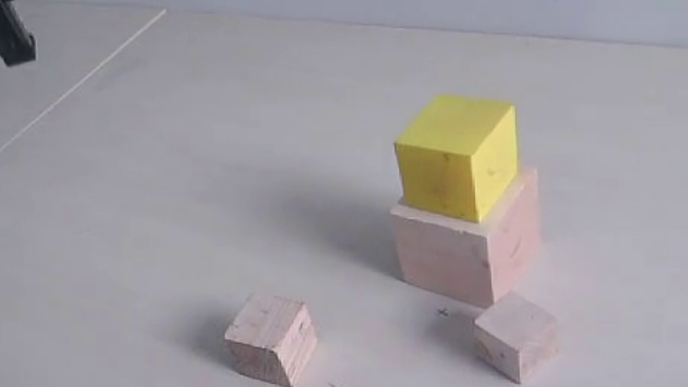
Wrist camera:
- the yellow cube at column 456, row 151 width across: 3 inches
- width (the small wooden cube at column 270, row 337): 3 inches
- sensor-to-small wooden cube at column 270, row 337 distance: 22 inches
